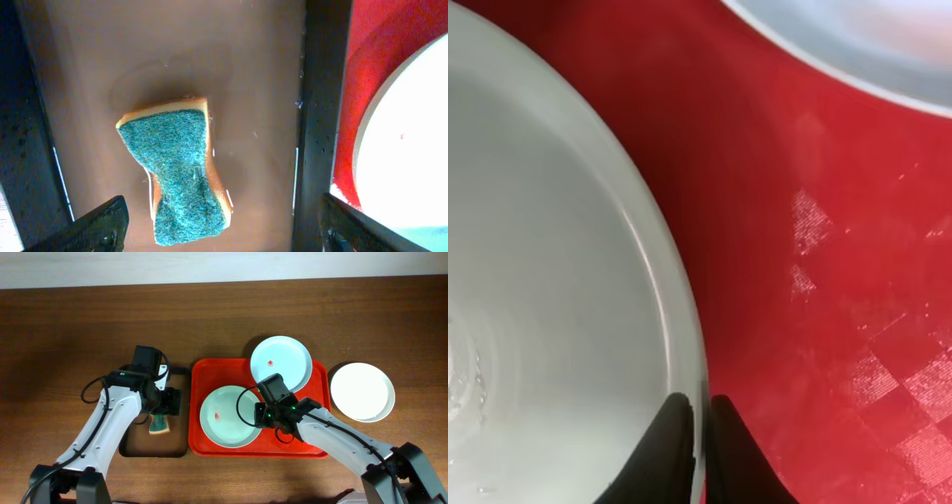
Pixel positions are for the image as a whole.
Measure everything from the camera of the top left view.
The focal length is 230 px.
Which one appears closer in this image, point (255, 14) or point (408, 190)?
point (255, 14)

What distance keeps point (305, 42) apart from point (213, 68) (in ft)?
0.203

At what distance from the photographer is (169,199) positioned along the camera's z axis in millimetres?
142

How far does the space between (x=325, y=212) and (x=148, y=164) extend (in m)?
0.099

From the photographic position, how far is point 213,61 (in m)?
0.148

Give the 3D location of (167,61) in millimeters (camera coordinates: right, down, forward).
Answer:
(-37, -42, 146)

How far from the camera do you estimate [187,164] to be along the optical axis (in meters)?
0.143

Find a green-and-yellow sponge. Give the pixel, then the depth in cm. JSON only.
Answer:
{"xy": [178, 168], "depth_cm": 13.8}

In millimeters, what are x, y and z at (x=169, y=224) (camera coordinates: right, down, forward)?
(-36, 64, 149)

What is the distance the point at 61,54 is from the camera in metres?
0.140

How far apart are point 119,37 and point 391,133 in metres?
0.203

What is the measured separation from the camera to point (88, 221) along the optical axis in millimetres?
70

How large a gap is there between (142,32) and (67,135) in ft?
0.285

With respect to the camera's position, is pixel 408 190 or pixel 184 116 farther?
pixel 408 190

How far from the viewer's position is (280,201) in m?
0.180

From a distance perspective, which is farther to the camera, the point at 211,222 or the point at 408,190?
the point at 408,190

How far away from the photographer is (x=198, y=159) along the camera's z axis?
0.145 m

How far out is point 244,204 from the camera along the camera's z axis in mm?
179
